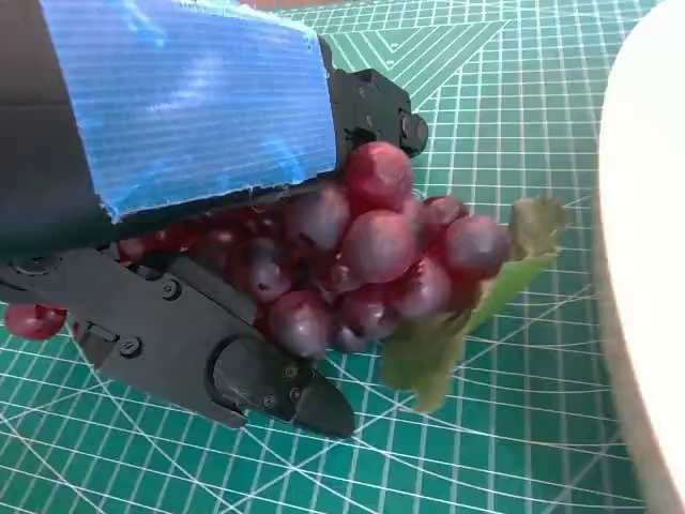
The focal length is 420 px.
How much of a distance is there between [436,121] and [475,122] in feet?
0.061

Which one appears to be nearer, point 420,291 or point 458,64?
point 420,291

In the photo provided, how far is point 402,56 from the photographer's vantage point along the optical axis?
0.811ft

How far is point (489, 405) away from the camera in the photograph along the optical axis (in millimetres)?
123

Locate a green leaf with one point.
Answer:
(503,289)

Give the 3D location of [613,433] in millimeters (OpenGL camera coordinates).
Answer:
(74, -47, -113)

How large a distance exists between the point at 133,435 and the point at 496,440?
116 millimetres

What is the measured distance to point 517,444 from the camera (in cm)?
11.6

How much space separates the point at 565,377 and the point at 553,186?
0.080 m

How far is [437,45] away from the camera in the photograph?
24.7cm

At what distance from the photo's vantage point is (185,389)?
3.34 inches

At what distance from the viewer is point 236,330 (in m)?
0.092

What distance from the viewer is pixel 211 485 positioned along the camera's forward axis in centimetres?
12.5

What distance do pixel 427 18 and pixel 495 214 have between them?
0.173m

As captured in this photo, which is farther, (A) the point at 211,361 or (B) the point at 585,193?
(B) the point at 585,193

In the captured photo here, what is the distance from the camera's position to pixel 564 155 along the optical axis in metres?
0.177

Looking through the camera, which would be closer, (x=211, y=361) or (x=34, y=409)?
(x=211, y=361)

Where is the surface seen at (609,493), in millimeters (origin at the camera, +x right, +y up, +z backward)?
(68, -59, -106)
